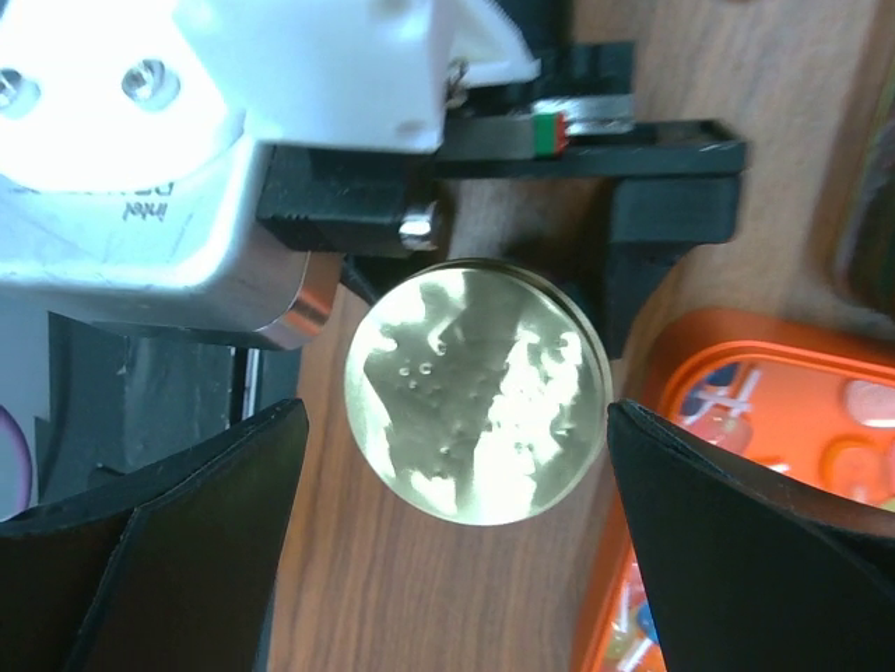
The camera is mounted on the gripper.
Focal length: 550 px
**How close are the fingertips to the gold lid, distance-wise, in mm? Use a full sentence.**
From the end effector fingertips to the gold lid it is 19 mm.

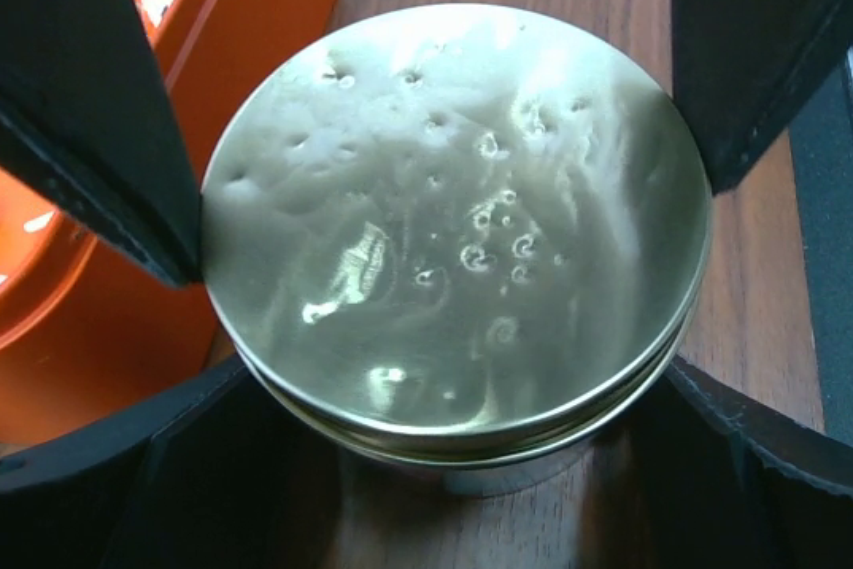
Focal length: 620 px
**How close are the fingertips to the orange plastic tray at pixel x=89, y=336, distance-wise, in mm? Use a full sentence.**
From the end effector fingertips to the orange plastic tray it is 77 mm.

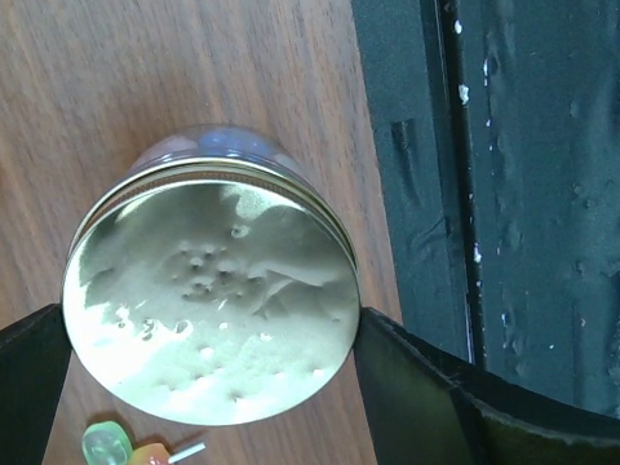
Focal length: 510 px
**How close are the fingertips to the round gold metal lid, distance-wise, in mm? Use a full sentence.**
From the end effector fingertips to the round gold metal lid it is 22 mm.

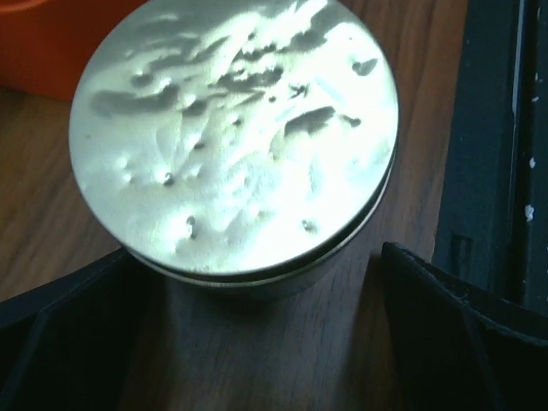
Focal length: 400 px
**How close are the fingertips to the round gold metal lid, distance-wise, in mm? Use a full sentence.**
From the end effector fingertips to the round gold metal lid it is 67 mm.

